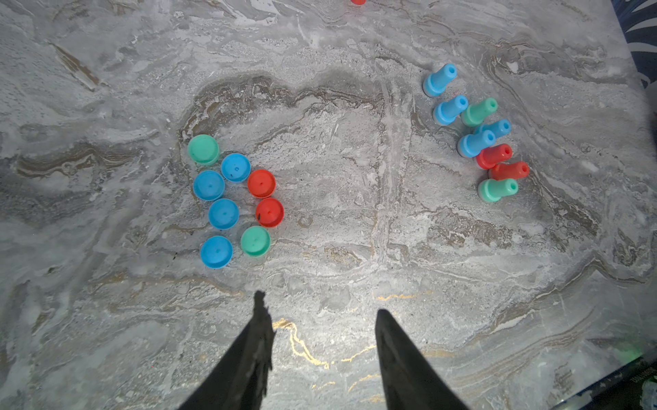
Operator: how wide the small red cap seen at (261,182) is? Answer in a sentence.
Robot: For the small red cap seen at (261,182), the width is 2.6cm.
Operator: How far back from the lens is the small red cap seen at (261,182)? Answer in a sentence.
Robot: The z-distance from the camera to the small red cap seen at (261,182) is 22.1cm.
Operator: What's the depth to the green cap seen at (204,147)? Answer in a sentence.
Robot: The green cap seen at (204,147) is at a depth of 21.3cm.
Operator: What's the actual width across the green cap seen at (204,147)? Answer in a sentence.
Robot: The estimated width of the green cap seen at (204,147) is 2.6cm.
